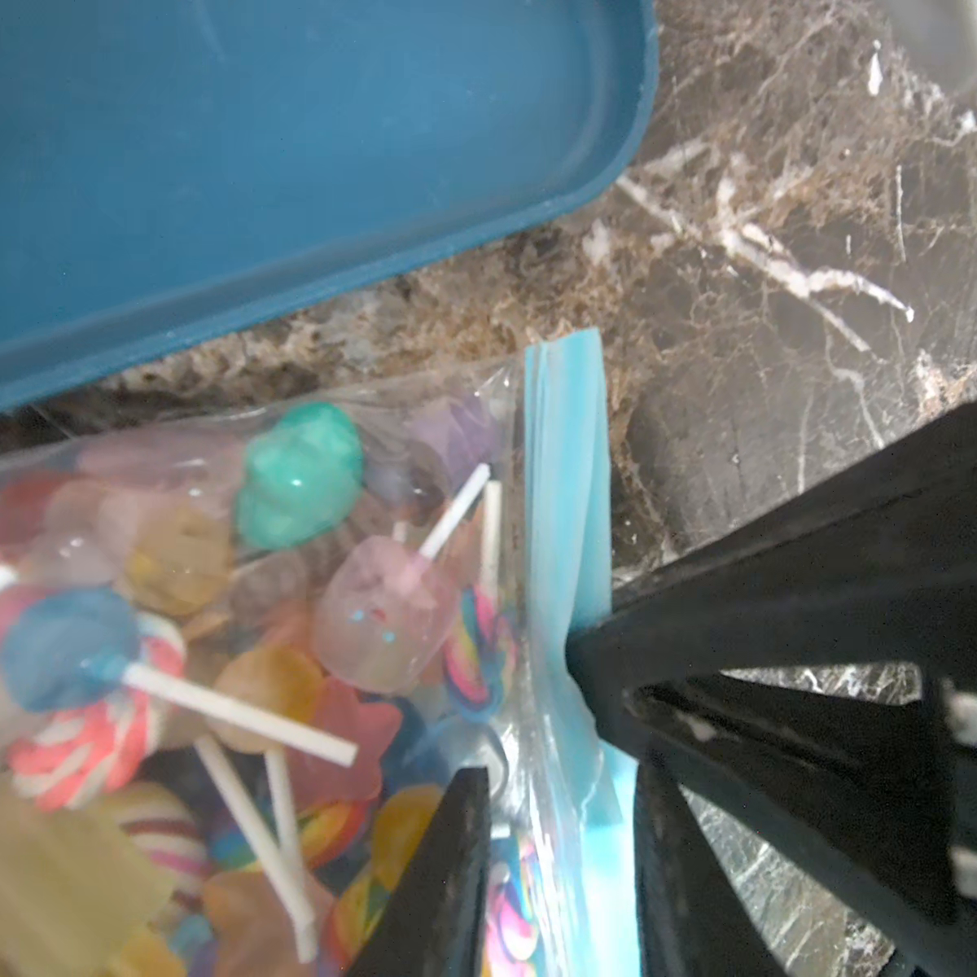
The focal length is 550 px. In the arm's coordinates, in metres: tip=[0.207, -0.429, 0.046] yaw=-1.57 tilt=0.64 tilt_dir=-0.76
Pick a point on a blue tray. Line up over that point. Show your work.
Blue tray: pixel (81, 185)
Spot straight below the gripper: (539, 775)
Offset right in the image ≈ -0.069 m
Offset up in the image ≈ 0.094 m
Image right, in the arm's axes = (cos(yaw), sin(yaw)) = (cos(-1.57), sin(-1.57)) = (0.001, -1.000)
Image up, in the arm's axes = (-sin(yaw), cos(yaw)) = (1.000, 0.001)
Move = offset right × image right + offset up × image up = -0.069 × (0.001, -1.000) + 0.094 × (1.000, 0.001) = (0.094, 0.069) m
Target = tip + move = (0.207, -0.429) + (0.094, 0.069) = (0.301, -0.360) m
Length of the move = √(0.094² + 0.069²) = 0.117 m
Lined up already (within 0.02 m)? 0.117 ≥ 0.02, so no
